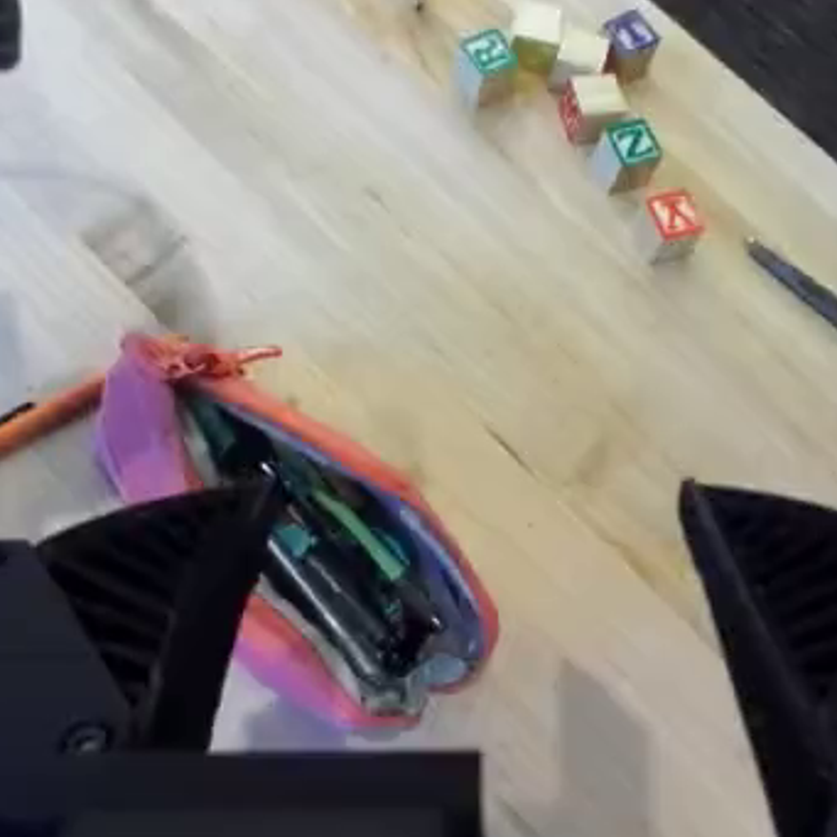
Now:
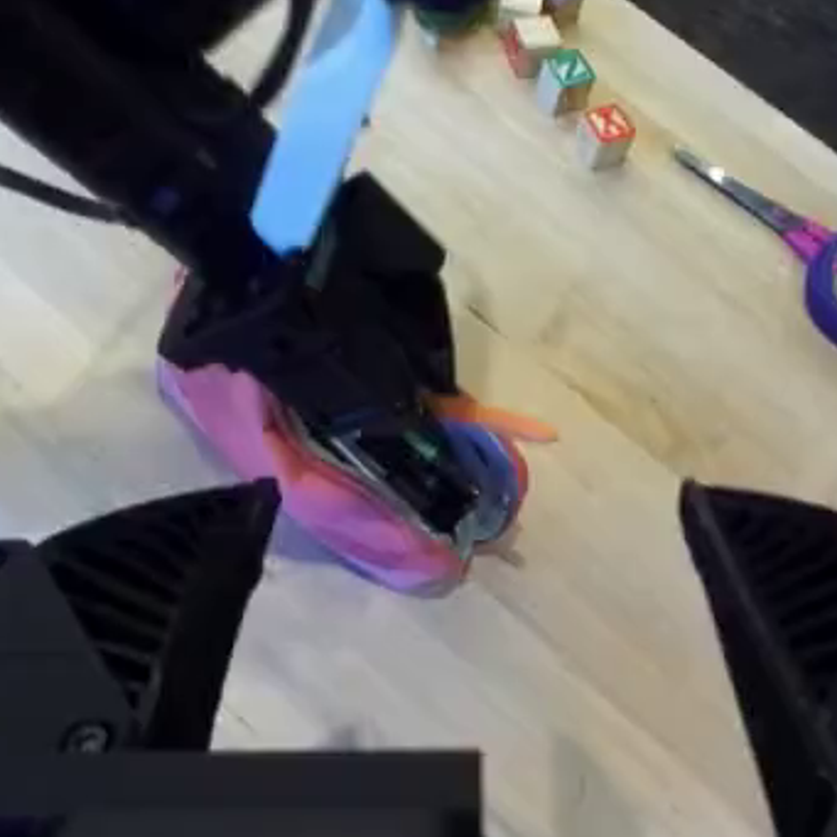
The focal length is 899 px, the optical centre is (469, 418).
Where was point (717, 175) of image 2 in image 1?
[798, 279]
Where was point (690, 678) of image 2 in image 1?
out of view
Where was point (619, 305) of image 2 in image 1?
[670, 436]
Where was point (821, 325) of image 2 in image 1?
out of view
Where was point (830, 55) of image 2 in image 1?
out of view
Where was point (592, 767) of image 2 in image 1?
out of view
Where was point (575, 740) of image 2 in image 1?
out of view
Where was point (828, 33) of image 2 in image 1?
out of view
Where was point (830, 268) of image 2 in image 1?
out of view
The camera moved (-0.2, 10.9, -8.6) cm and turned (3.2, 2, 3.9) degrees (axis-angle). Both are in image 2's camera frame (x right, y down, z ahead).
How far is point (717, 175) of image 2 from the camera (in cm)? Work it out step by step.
Same point in image 1: (798, 279)
Lens distortion: small
With the camera's turn undone = (798, 279) rotated by (-3.2, -2, -3.9) degrees = (752, 311)
Shift in y = 311 − 175 = 136 px
Pixels from centre = 311 − 418 = -107 px
Depth = (focal length × move down − pixels from centre × move ahead) ÷ shift = (899 × 10.9 − (-107) × (-8.6)) ÷ 136 = (9799.1 − 920.2) ÷ 136 = 8878.9 ÷ 136 = 65.3 cm
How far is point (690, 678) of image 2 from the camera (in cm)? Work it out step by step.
Same point in image 1: out of view, so can't triangulate
Estimated depth ≈ 50.9 cm
